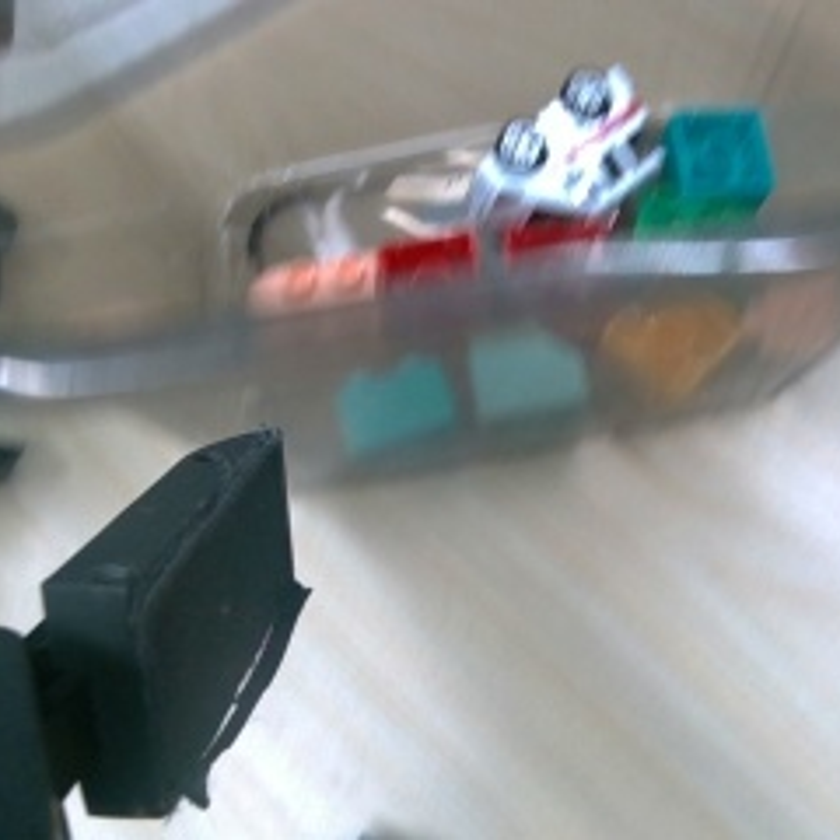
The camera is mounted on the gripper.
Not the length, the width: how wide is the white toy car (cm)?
3.6 cm

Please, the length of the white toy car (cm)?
6.2 cm

